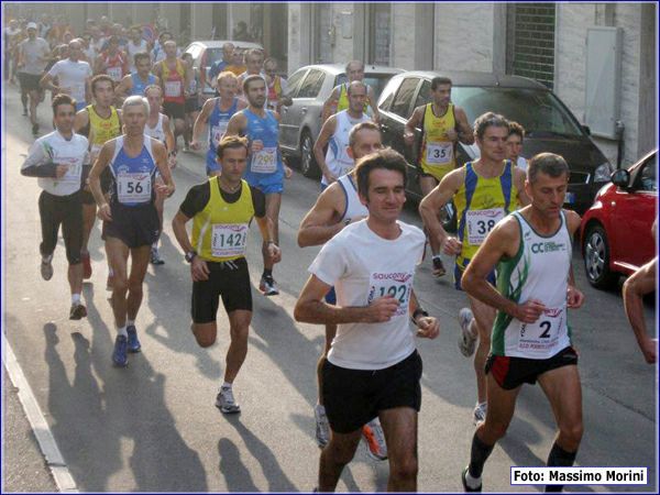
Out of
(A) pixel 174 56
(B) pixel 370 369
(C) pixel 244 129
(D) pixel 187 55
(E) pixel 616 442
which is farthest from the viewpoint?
(D) pixel 187 55

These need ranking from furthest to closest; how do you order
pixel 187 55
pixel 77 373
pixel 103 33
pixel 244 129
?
1. pixel 103 33
2. pixel 187 55
3. pixel 244 129
4. pixel 77 373

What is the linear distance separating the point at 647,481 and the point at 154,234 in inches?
166

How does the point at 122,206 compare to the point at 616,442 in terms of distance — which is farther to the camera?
the point at 122,206

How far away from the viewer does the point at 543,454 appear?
25.0 feet

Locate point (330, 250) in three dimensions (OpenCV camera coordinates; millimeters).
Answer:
(2, 12, 6078)

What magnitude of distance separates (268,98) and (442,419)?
1251 centimetres

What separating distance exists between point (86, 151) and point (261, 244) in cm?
358

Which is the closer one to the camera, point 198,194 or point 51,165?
point 198,194

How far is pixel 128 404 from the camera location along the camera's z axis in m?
8.70

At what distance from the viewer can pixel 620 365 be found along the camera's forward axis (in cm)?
975

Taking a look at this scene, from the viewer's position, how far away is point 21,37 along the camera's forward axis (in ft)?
120

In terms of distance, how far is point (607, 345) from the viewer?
34.0ft

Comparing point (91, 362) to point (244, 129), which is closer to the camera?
point (91, 362)

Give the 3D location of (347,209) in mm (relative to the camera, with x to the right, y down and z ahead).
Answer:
(94, -208, 7672)

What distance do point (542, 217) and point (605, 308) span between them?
5.34m

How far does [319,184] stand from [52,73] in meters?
4.62

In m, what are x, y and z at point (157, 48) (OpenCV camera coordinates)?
(-3.85, -4.44, 31.23)

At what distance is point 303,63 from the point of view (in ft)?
113

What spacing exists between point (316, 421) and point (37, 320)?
383cm

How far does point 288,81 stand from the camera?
21625 millimetres

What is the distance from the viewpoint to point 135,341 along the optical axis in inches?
396

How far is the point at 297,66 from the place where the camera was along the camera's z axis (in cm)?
3506
